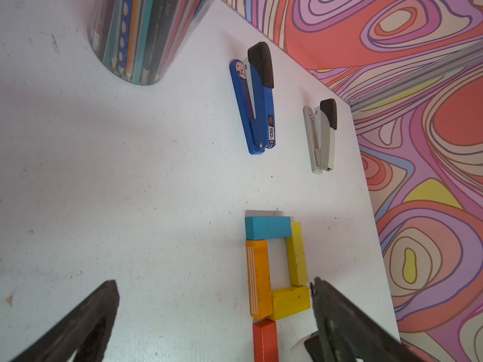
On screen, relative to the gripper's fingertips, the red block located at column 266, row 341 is lower.
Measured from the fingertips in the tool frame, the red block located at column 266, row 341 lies 6.5 cm right, 19.3 cm down and 7.5 cm forward.
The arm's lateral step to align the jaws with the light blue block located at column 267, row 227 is 7.6 cm right.
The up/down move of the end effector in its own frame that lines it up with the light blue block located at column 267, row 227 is 9.7 cm down.
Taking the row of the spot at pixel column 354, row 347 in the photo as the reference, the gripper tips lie above it.
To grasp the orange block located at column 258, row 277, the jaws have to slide right.
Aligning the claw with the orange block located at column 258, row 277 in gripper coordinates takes 5.8 cm right and 13.4 cm down.
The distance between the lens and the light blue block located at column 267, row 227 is 28.2 cm.
